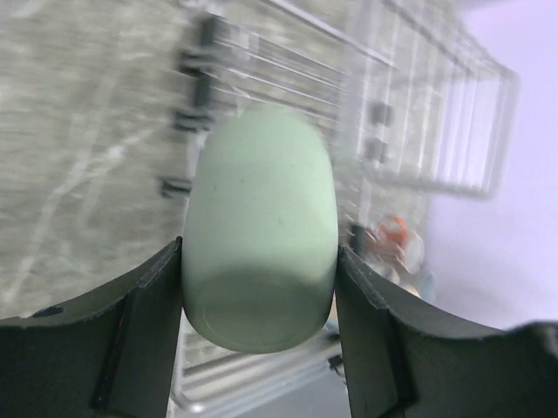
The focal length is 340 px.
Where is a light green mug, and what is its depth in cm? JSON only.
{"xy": [260, 250], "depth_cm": 11.1}
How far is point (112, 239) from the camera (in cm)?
35.4
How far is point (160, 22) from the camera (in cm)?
35.5
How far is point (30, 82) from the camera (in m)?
0.291
